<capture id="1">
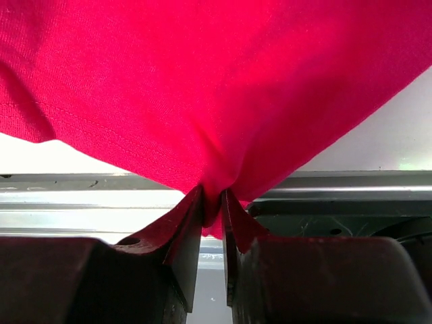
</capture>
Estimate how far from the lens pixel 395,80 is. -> 4.0 inches
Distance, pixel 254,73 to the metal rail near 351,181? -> 3.2 inches
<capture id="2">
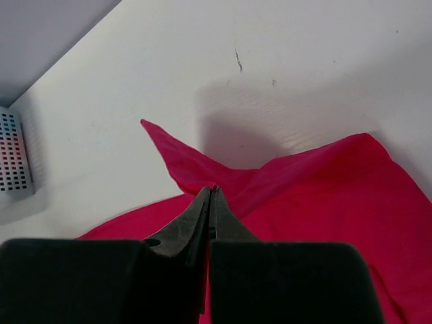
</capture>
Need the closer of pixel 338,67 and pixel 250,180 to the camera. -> pixel 338,67
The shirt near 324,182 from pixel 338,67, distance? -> 4.1 inches
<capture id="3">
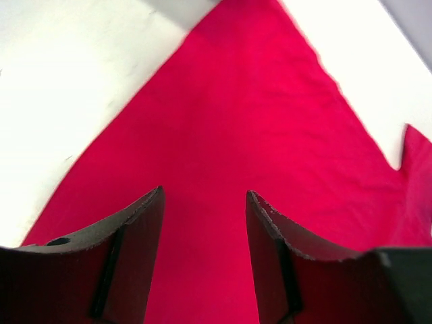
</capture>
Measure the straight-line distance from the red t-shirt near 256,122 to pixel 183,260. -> 7.2 inches
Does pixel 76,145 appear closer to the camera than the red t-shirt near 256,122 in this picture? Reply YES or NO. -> YES
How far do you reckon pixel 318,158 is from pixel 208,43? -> 8.6 inches
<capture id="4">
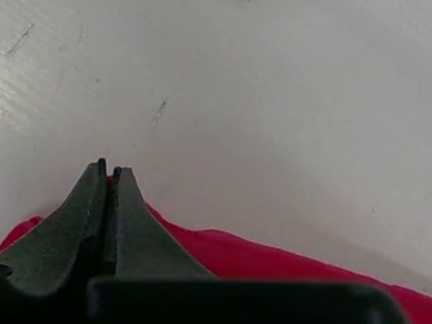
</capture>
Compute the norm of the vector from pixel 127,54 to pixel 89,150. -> 1.7 inches
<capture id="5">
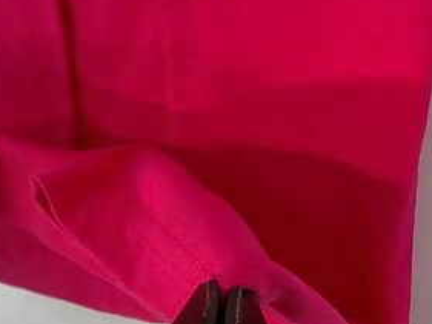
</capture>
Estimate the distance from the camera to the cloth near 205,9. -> 9.7 inches
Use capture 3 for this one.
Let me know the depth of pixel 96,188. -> 9.5 inches
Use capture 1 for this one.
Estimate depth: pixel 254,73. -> 4.1 inches
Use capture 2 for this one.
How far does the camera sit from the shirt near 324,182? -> 9.6 inches
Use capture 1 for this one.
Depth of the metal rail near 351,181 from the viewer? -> 5.5 inches
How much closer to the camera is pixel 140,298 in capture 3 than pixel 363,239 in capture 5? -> 5.0 inches
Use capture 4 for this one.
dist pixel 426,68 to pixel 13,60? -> 8.1 inches
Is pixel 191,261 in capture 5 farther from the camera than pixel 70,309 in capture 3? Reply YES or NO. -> YES
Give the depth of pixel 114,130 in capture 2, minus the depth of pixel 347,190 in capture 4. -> 5.7 inches
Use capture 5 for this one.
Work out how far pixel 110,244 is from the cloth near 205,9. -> 4.1 inches
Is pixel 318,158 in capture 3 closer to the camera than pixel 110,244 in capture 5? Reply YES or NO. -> NO
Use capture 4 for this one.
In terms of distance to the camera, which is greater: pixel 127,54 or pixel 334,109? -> pixel 334,109
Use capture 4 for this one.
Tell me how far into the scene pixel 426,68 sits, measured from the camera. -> 11.0 inches
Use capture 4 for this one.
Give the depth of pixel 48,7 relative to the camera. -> 7.9 inches
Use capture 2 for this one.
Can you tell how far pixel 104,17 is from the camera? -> 15.7 inches
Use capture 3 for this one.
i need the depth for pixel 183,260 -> 11.3 inches
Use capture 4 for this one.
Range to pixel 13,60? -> 7.7 inches
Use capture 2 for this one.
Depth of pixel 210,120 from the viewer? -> 12.2 inches
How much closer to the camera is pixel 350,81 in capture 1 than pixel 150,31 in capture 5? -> 6.2 inches
